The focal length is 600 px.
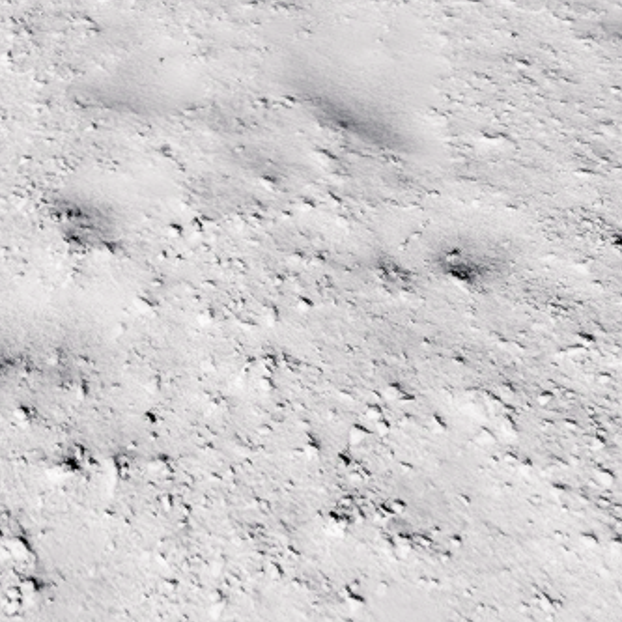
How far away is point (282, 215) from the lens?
370 centimetres

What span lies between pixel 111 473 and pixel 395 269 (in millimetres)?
1885

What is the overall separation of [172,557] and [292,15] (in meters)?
4.18

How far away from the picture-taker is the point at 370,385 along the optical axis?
3151 mm

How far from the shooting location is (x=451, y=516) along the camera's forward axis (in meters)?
2.86

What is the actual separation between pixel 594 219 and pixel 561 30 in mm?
1917

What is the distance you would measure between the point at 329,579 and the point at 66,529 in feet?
3.91

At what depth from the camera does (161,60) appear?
4431 millimetres

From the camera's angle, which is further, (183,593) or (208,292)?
(208,292)

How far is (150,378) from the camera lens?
122 inches

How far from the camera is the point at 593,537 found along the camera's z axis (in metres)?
2.87

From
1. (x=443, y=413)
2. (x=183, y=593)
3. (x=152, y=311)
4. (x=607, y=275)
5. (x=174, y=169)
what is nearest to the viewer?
(x=183, y=593)

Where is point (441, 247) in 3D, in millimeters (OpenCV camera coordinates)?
(728, -389, 3634)

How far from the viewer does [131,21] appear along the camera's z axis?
4.74m

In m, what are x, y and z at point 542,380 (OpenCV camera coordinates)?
(1.10, 0.32, 3.23)

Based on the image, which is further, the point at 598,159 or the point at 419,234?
the point at 598,159

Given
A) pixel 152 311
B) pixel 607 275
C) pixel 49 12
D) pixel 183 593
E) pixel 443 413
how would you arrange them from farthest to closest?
1. pixel 49 12
2. pixel 607 275
3. pixel 152 311
4. pixel 443 413
5. pixel 183 593

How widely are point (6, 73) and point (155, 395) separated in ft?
10.3

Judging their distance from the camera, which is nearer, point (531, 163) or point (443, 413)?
point (443, 413)

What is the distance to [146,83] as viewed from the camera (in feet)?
14.2

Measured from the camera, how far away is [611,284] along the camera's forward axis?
11.7 feet

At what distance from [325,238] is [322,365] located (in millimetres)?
838

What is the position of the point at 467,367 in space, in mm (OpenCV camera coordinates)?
(757, 262, 3242)
